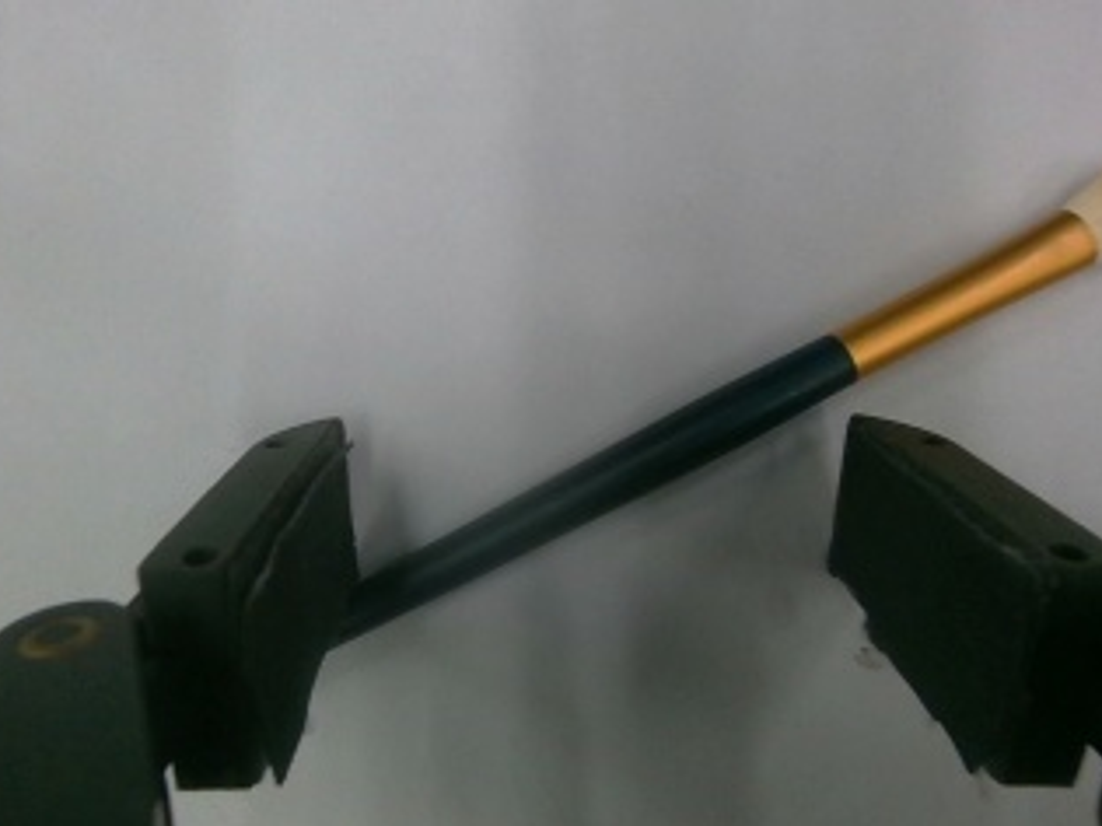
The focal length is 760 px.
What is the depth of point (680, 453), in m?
0.10
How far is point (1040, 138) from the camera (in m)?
0.11
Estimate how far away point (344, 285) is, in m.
0.11
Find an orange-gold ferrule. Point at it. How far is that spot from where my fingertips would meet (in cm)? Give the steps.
Where the fingertips would meet: pixel (586, 470), depth ≈ 11.4 cm
Orange-gold ferrule: pixel (1054, 250), depth ≈ 9.8 cm
Forward = object depth − fingertip depth = 9.8 − 11.4 = -1.6 cm
Right of the fingertips ≈ 6.0 cm
Down from the fingertips ≈ -3.0 cm
Total distance = √(forward² + right² + down²) = √((-1.6)² + 6.0² + (-3.0)²) = 6.9 cm
